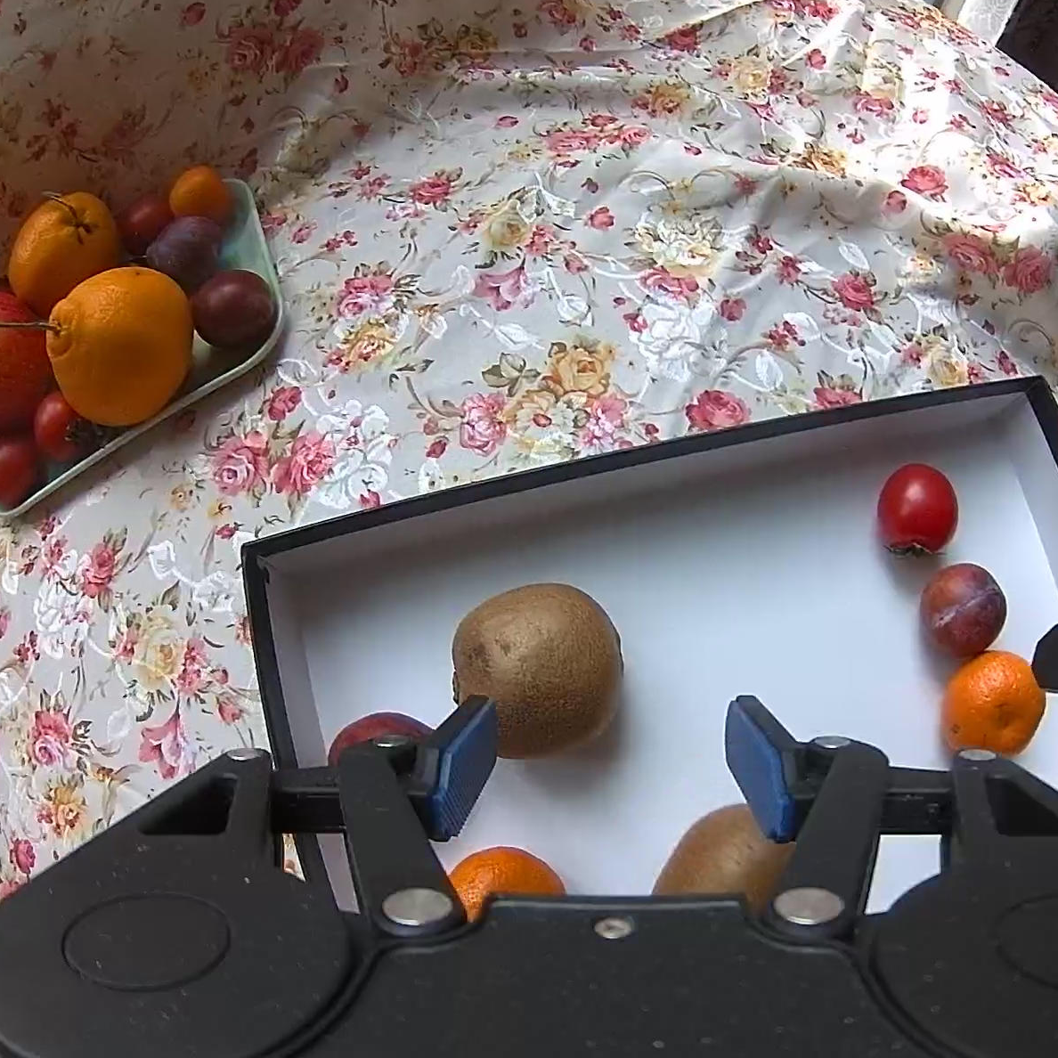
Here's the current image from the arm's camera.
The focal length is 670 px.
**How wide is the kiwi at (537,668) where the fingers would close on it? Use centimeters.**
5.1

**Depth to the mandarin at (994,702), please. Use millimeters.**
210

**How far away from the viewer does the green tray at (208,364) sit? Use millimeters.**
251

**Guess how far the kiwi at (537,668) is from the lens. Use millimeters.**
185

